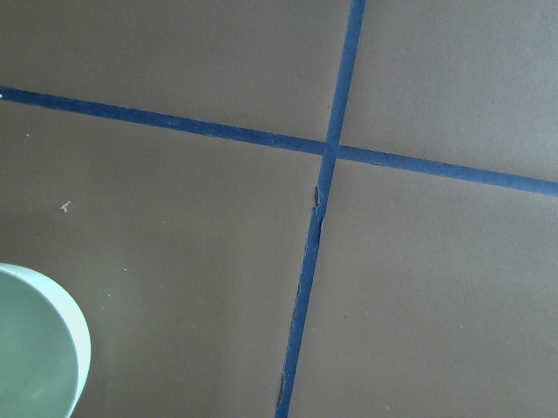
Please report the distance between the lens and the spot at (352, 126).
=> Around 29.9 cm
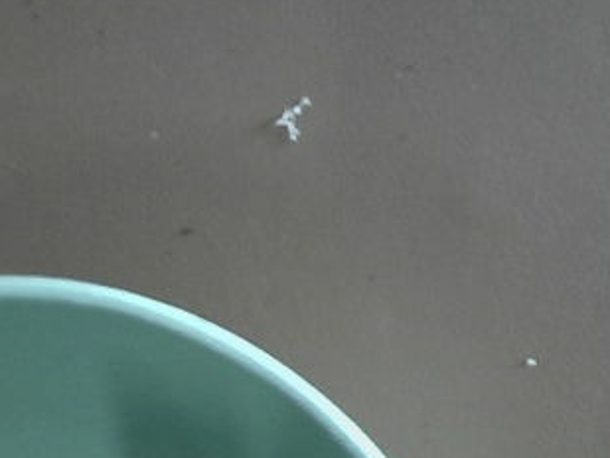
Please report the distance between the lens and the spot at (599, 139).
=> Around 16.9 cm
